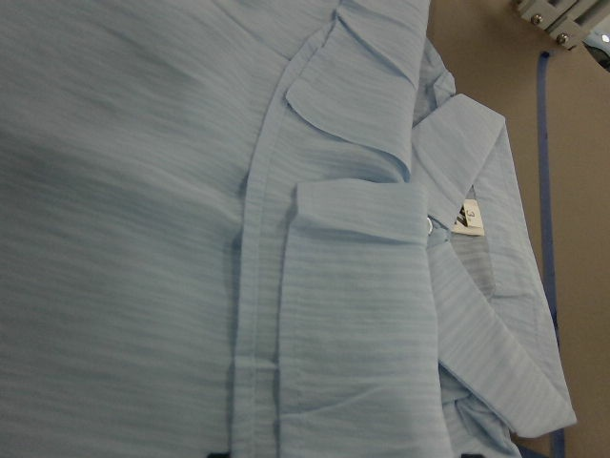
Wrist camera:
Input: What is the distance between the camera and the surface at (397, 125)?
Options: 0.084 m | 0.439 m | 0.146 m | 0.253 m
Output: 0.253 m
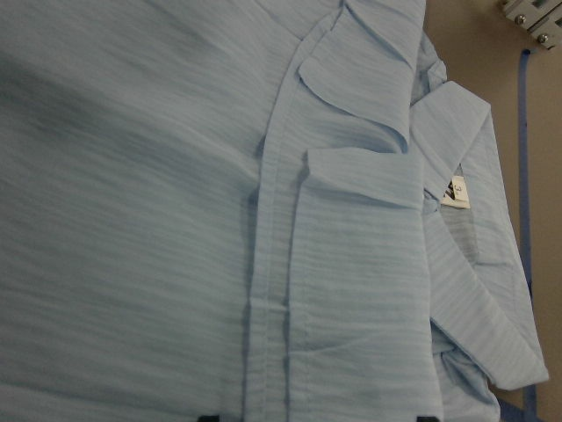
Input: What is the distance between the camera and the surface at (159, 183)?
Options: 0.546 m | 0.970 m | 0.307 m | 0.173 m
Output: 0.173 m
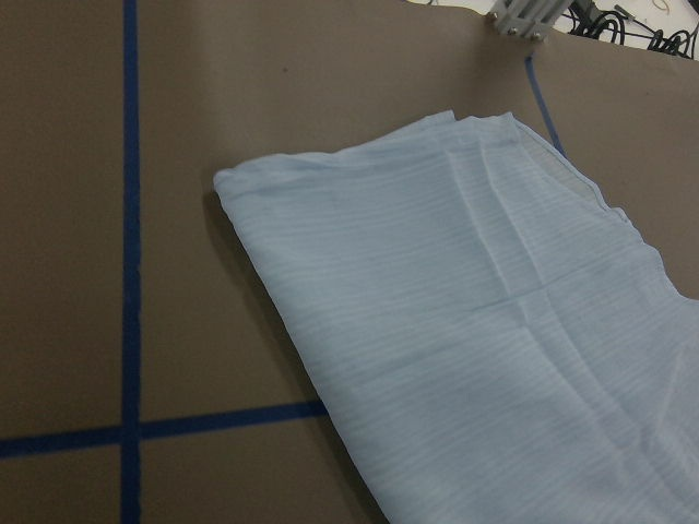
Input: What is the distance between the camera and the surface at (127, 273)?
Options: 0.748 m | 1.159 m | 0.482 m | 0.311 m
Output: 0.311 m
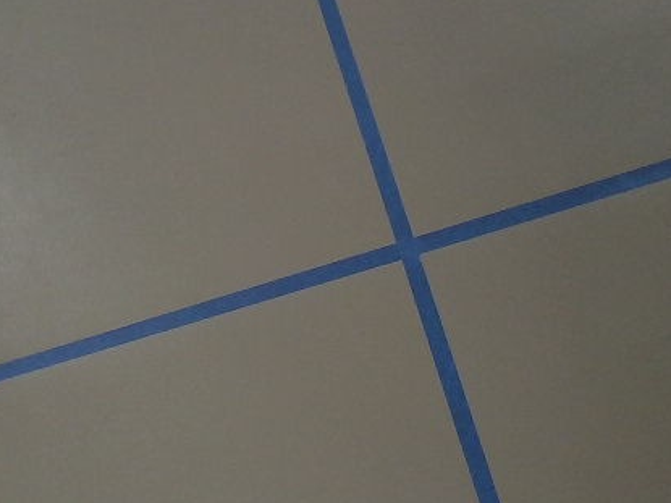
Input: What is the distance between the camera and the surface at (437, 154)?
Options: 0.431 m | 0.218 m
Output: 0.431 m
